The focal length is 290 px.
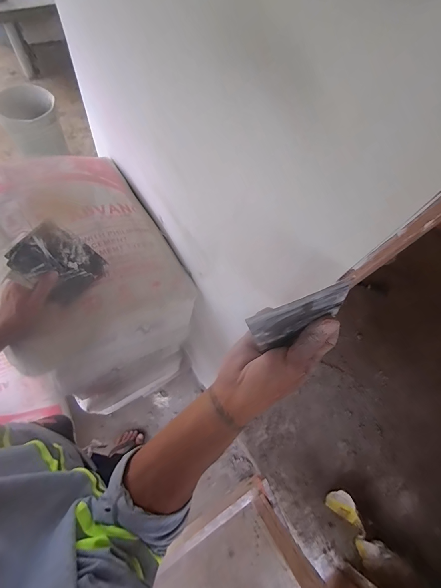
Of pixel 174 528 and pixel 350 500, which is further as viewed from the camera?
pixel 350 500

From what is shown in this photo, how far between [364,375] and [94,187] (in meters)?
1.460

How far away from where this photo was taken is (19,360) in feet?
1.734

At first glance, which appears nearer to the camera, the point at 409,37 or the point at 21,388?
the point at 409,37

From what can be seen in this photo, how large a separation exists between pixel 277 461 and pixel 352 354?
0.618 meters

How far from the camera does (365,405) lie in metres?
1.444

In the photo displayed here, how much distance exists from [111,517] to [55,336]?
0.324 metres

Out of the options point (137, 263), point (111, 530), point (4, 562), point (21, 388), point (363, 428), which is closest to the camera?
point (4, 562)

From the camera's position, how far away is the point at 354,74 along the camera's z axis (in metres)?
0.785

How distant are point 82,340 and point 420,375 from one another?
1.702m

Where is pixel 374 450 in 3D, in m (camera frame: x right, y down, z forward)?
(0.682, 0.686, 1.384)

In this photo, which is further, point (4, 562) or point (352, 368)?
point (352, 368)

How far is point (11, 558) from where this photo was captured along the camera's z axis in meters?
0.270

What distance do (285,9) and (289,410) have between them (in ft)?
4.722

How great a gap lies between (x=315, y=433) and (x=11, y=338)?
1.295 meters

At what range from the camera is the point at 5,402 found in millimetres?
1163

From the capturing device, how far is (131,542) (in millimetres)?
325

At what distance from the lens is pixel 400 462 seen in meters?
1.409

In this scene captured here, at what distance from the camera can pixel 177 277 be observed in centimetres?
66.2

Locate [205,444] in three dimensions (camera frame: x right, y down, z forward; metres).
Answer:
(-0.017, 0.157, 0.325)

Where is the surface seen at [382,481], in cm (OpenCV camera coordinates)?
(69.4, 79.6, 135.5)

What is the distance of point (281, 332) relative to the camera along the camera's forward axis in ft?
0.953

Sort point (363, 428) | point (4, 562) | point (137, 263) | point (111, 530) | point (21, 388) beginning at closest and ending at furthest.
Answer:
point (4, 562) < point (111, 530) < point (137, 263) < point (21, 388) < point (363, 428)
